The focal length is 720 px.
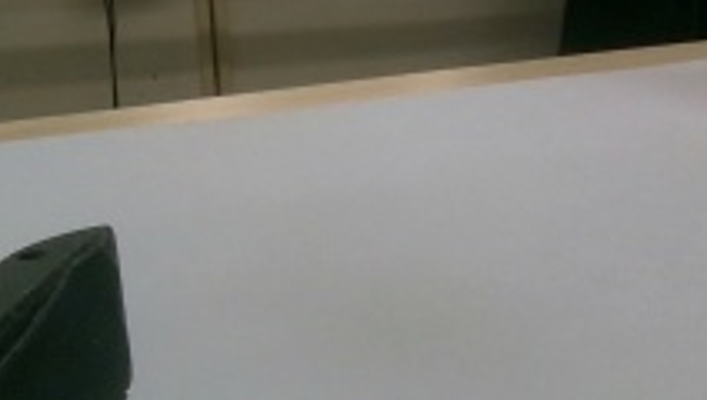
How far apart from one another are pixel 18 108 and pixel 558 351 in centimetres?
136.1

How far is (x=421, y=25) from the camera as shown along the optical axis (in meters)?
1.715

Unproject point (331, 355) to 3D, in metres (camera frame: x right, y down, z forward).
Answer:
(-0.007, 0.054, 0.249)

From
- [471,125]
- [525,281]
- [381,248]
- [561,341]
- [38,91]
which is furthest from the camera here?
[38,91]

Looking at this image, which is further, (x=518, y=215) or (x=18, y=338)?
(x=518, y=215)

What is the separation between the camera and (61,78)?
1.404 meters

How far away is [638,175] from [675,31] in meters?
1.181

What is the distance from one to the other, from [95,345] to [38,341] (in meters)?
0.012

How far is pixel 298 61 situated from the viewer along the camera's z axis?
64.11 inches

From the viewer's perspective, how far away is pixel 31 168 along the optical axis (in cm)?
37.6

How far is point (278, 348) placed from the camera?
0.829ft

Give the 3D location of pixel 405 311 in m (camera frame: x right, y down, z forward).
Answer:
(0.020, 0.042, 0.271)

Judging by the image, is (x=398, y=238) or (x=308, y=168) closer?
(x=398, y=238)

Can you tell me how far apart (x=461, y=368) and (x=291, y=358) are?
58mm

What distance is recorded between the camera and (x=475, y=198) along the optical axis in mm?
356

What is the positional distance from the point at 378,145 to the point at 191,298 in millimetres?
167

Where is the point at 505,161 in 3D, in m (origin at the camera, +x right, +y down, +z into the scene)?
(0.084, -0.021, 0.395)

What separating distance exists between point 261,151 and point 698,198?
23.1 cm

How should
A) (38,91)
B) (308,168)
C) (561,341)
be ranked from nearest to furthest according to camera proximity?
(561,341)
(308,168)
(38,91)

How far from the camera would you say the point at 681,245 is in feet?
1.041

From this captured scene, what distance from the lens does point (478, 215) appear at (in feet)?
1.115

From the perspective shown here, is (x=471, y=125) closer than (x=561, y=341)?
No

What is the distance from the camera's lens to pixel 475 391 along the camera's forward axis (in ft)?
0.767
